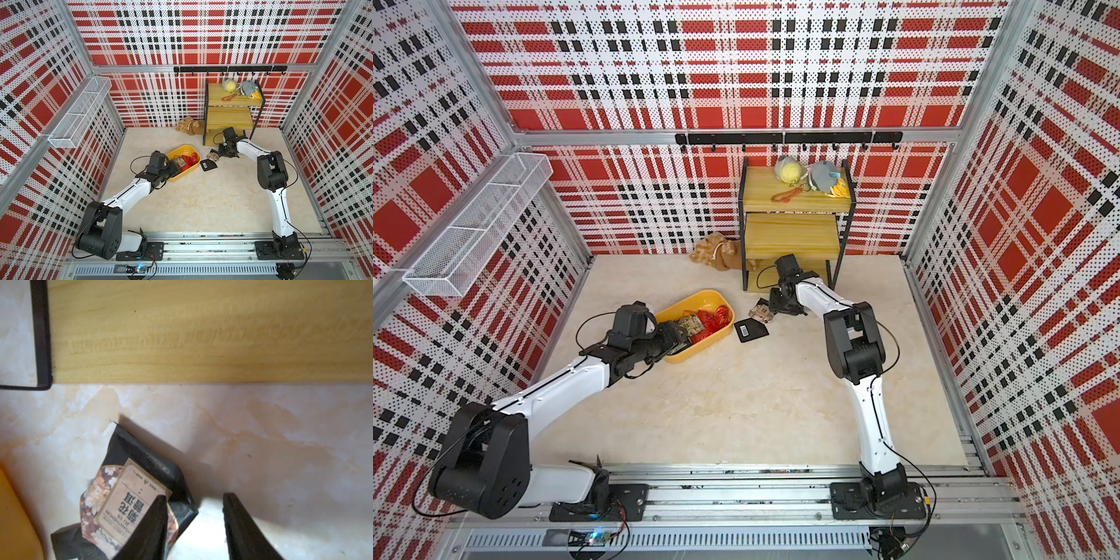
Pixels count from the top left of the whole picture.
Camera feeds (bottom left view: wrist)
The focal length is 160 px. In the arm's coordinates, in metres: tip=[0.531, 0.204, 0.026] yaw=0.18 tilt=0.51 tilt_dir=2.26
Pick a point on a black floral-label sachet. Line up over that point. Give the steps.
Black floral-label sachet: pixel (125, 493)
Going straight down, the gripper lands at: (195, 503)
Gap right in the image ≈ -0.047 m
Gap up in the image ≈ 0.003 m
Image right, in the arm's axes = (cos(yaw), sin(yaw)) = (cos(0.18), sin(0.18)) = (0.984, 0.179)
Image up, in the arm's axes = (-sin(yaw), cos(yaw)) = (-0.179, 0.984)
Move = gap right * image right + gap up * image up = -0.047 * (0.984, 0.179) + 0.003 * (-0.179, 0.984) = (-0.047, -0.005) m
Goal = tip + move = (0.531, 0.204) + (-0.047, -0.005) = (0.484, 0.199) m
Length of the move = sqrt((-0.047)^2 + (-0.005)^2) = 0.047 m
Lined up to begin with (within 0.02 m)? 0.047 >= 0.02, so no
